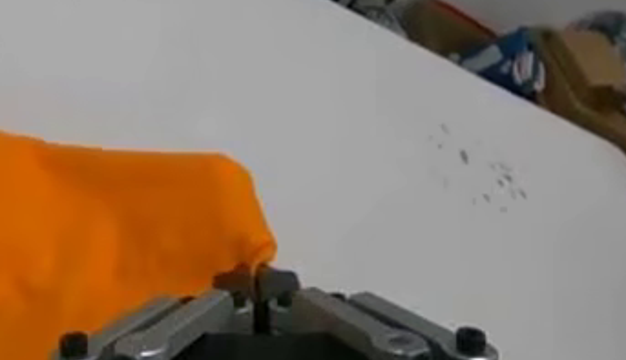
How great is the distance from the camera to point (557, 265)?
54.2 cm

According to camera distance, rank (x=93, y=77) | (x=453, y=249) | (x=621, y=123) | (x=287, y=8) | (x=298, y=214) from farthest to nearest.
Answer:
(x=621, y=123) > (x=287, y=8) > (x=453, y=249) > (x=298, y=214) > (x=93, y=77)

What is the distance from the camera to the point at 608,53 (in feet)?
7.074

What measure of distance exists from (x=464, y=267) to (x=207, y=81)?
22.8cm

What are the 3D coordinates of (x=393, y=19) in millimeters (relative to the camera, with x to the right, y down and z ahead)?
(255, -522, 1969)

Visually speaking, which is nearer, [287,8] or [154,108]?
[154,108]

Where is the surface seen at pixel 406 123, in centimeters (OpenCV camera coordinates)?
(7.8, -5.0, 53.2)

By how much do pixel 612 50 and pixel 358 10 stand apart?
34.90 inches

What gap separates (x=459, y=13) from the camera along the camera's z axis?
2.181 meters

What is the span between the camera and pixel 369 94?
0.526 metres

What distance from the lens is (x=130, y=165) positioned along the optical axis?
27.4 cm

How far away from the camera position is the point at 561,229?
1.918ft

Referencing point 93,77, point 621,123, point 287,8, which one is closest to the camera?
point 93,77

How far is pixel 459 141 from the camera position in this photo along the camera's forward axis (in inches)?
22.47

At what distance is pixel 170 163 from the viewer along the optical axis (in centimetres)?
26.8

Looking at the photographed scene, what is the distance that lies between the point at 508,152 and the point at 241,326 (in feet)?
1.504

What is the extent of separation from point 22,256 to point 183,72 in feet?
0.592

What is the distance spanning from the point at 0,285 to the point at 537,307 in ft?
1.265

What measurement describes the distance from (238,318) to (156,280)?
0.072m

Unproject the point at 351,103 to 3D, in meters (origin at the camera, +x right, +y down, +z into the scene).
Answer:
(0.030, -0.063, 0.500)

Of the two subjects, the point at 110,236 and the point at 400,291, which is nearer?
the point at 110,236

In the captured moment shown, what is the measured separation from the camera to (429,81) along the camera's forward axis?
1.999 feet

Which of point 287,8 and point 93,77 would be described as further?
point 287,8
